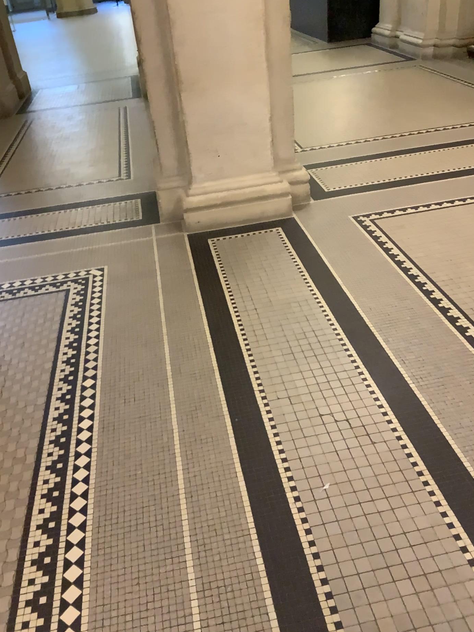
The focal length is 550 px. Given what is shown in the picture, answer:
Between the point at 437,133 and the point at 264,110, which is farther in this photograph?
the point at 437,133

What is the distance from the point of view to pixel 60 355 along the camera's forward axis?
2538 millimetres

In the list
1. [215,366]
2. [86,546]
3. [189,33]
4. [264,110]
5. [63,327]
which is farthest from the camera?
[264,110]

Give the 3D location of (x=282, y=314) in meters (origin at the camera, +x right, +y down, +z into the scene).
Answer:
(0.22, -0.01, 2.65)

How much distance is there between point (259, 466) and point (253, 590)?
0.44 meters

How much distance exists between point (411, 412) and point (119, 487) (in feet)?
3.52

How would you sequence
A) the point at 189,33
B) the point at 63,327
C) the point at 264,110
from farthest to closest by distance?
1. the point at 264,110
2. the point at 189,33
3. the point at 63,327

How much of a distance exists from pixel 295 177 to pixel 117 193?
4.73 feet

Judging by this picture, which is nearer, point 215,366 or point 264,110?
point 215,366

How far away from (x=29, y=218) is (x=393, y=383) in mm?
2961

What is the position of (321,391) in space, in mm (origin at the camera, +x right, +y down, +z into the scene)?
(331, 298, 2176)

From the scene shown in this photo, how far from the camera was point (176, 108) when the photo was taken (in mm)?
3342

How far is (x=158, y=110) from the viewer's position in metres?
3.44

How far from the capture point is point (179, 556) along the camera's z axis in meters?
1.64

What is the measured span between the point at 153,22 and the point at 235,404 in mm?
2327

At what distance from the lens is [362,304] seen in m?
2.65

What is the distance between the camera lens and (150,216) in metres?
3.79

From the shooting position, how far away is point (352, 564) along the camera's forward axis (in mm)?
1564

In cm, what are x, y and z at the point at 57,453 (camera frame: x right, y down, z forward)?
(-66, 50, 202)

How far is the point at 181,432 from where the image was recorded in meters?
2.07

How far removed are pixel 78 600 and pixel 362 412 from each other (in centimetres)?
113

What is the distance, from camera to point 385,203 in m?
3.62

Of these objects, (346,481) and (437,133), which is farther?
(437,133)
